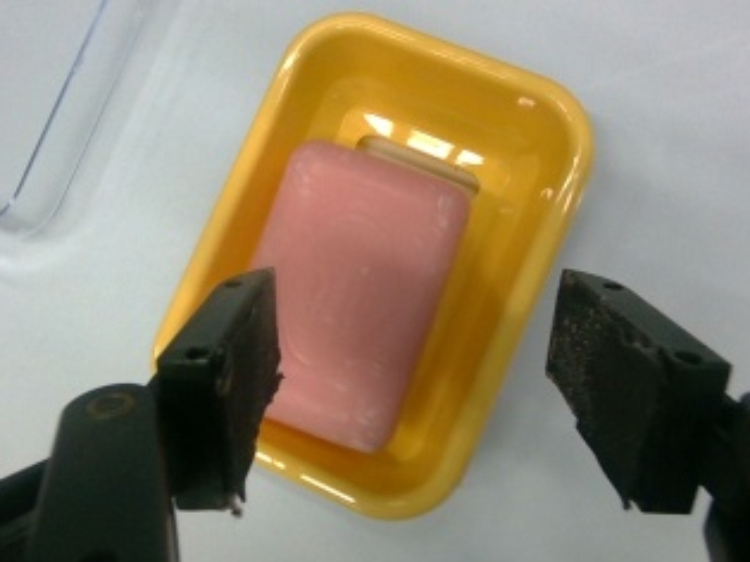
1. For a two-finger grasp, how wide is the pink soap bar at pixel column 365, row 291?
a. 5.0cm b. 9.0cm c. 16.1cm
a. 5.0cm
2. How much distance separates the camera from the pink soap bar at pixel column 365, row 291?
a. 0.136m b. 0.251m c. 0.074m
a. 0.136m
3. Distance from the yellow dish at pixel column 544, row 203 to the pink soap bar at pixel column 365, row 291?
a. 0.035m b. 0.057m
b. 0.057m
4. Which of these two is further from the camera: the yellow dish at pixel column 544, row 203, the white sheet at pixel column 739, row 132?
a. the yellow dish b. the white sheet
b. the white sheet
